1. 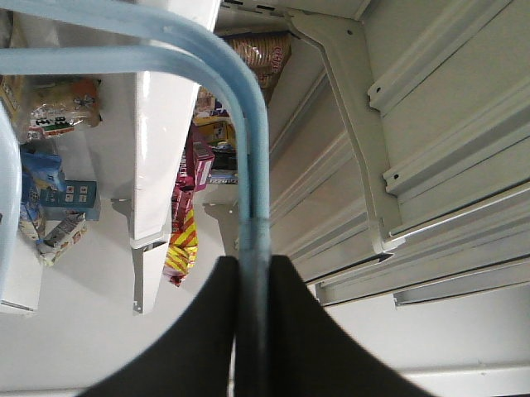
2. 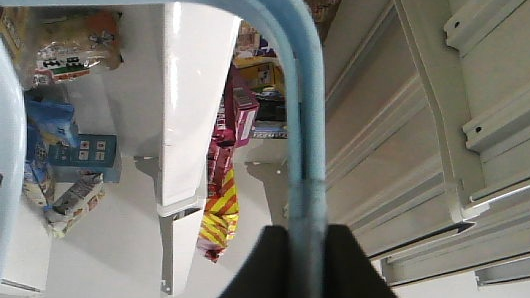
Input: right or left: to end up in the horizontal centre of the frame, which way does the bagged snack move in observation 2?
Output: right
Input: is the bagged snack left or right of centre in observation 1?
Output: left
